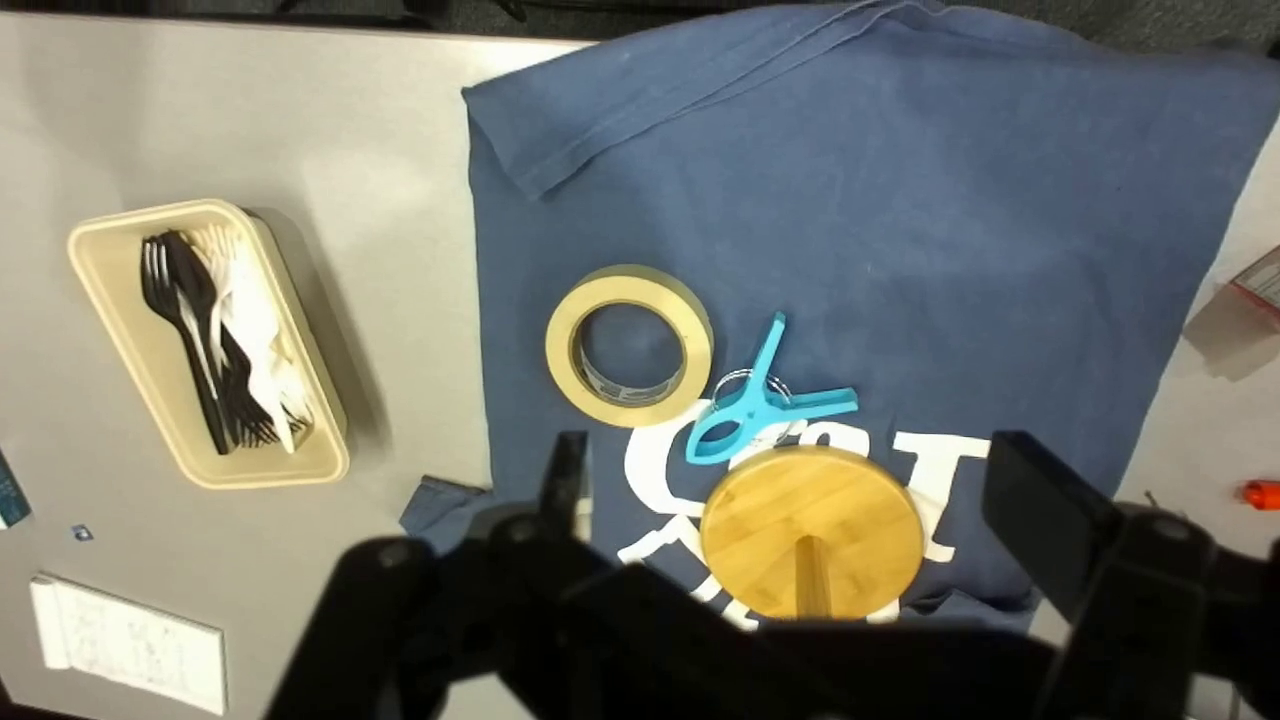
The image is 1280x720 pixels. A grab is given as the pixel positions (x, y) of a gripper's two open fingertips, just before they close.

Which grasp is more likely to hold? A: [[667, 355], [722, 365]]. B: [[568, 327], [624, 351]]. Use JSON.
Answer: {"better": "A", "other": "too_narrow"}

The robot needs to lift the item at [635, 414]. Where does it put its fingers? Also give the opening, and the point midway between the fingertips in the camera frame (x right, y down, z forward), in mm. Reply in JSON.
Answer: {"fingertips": [[542, 308], [598, 331]], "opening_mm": 42, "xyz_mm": [-51, -29, 510]}

